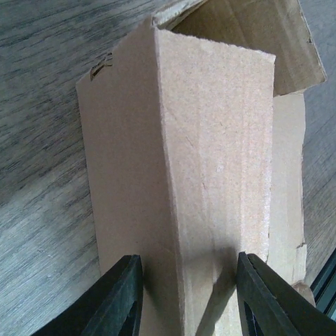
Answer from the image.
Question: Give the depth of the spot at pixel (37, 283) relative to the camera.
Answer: 0.143 m

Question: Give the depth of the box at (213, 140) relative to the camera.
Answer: 0.078 m

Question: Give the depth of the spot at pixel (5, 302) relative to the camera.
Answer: 0.136 m

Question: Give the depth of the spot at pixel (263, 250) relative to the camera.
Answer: 0.095 m

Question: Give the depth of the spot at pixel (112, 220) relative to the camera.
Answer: 0.118 m

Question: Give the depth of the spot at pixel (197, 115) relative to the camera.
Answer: 0.074 m

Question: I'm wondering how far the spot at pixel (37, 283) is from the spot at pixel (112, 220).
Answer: 0.061 m

